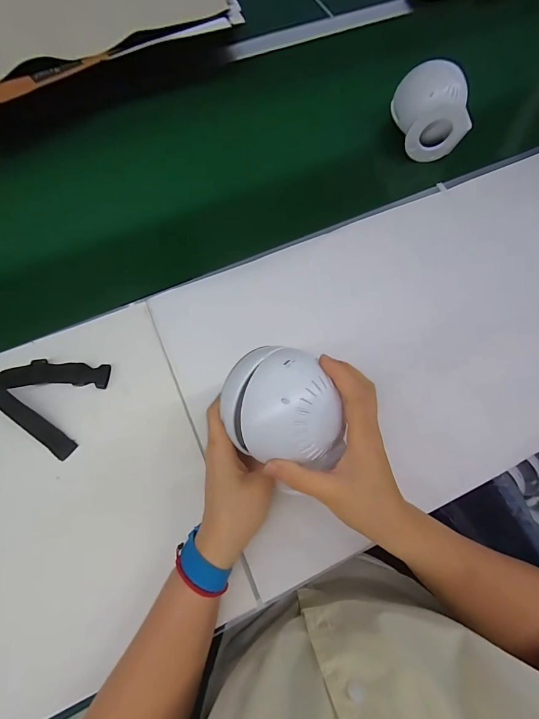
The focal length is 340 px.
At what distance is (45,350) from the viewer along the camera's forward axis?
0.422 m

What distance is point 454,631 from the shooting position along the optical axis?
23.0 centimetres

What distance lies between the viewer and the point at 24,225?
632mm

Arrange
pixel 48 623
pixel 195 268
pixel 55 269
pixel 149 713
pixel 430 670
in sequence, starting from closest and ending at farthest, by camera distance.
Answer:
pixel 430 670, pixel 149 713, pixel 48 623, pixel 55 269, pixel 195 268

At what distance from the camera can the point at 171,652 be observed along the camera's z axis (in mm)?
293

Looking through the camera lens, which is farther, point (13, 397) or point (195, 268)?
point (195, 268)

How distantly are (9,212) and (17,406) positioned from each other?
0.418 meters

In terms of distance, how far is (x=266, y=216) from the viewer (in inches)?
32.59

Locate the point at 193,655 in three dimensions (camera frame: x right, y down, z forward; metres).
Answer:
(-0.066, 0.257, 0.297)

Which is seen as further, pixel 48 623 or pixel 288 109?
pixel 288 109

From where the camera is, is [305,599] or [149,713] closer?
[149,713]

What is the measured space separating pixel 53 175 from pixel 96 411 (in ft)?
1.692

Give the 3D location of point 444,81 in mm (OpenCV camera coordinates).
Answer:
(253, -402, 496)

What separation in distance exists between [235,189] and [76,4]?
1.342 ft

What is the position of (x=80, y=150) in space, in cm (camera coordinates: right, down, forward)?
(-36.8, -40.7, 66.7)

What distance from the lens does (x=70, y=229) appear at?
69.4 cm

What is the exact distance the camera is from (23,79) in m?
0.512

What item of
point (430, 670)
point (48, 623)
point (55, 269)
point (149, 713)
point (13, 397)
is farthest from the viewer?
point (55, 269)

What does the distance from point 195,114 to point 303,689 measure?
36.14 inches

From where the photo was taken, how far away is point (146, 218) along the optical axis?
0.784 meters

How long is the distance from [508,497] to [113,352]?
2.065ft

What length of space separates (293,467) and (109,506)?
0.779 ft

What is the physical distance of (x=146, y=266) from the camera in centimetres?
81.1
